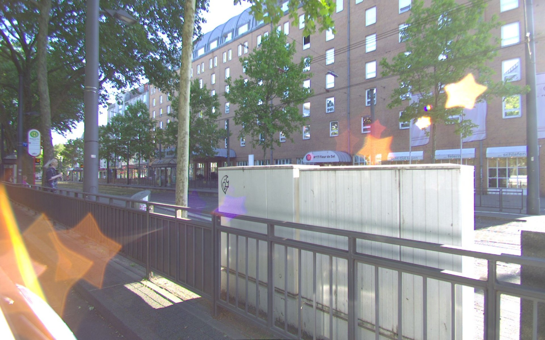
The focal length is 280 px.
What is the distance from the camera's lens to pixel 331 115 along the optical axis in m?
32.5

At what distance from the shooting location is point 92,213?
5235 mm

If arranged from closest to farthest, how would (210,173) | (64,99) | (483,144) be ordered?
(64,99), (483,144), (210,173)

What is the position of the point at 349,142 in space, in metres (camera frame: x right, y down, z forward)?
(8.80, -2.77, 30.80)

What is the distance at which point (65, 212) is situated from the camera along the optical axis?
665cm

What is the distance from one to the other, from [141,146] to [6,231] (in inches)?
1401

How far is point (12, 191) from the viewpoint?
45.0 feet

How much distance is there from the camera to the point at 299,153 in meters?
35.5

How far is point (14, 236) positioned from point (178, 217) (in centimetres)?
405

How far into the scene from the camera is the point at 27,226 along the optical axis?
7658mm

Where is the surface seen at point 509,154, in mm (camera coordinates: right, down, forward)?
(18363, -1061, 21529)

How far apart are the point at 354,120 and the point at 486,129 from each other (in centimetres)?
1308

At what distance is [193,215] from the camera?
10.0 m

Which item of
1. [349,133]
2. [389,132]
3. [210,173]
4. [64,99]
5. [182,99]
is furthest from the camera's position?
[210,173]

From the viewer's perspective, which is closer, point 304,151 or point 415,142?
point 415,142

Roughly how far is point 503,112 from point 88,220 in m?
28.2

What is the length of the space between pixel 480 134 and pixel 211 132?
74.7ft

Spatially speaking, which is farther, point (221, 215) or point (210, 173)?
point (210, 173)

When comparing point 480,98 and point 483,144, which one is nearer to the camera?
point 480,98

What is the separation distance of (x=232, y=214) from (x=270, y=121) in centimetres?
909

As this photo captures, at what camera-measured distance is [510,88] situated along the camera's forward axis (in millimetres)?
11356

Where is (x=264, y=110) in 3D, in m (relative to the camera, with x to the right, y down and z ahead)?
(-0.30, -4.17, 20.89)

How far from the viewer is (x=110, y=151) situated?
145ft
